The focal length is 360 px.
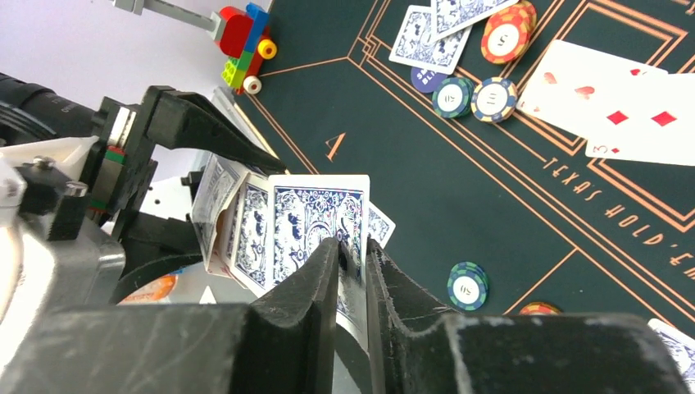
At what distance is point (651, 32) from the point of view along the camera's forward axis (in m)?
0.262

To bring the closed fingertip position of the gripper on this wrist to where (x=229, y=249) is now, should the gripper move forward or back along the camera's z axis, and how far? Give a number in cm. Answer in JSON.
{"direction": "forward", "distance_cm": 6.2}

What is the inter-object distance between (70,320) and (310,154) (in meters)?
0.492

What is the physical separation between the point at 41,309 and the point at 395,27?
41.5cm

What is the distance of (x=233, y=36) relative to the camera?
0.525 metres

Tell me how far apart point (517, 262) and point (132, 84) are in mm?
646

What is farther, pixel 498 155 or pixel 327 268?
pixel 498 155

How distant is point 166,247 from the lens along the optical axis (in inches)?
8.47

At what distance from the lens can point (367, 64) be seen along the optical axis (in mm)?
444

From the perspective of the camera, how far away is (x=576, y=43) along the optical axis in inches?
11.55

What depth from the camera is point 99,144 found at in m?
0.151

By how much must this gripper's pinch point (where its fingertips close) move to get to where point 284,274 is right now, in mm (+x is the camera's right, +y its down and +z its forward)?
(-32, 9, 26)

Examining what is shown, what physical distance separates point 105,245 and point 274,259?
7.7cm

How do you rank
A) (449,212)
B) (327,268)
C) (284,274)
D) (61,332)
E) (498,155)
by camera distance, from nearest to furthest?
1. (61,332)
2. (327,268)
3. (284,274)
4. (498,155)
5. (449,212)

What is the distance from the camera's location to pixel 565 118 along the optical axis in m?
0.300

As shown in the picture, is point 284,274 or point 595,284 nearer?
point 284,274

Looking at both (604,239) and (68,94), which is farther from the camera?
(68,94)

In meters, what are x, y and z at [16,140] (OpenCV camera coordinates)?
(-0.151, -0.027, 0.157)

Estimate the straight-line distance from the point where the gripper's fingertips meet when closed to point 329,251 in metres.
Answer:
0.027

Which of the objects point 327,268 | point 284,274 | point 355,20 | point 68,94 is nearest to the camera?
point 327,268

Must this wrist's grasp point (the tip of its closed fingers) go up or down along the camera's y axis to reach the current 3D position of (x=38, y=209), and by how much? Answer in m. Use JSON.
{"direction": "up", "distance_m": 0.024}

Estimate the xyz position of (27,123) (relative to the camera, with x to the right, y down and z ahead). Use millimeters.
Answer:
(-149, -36, 160)

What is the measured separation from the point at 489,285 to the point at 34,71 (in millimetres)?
677

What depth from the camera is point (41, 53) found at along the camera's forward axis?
50.2cm

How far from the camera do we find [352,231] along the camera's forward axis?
14.2 centimetres

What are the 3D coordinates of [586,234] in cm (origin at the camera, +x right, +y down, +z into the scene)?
(19.2, 2.7, 29.1)

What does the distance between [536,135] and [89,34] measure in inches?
24.34
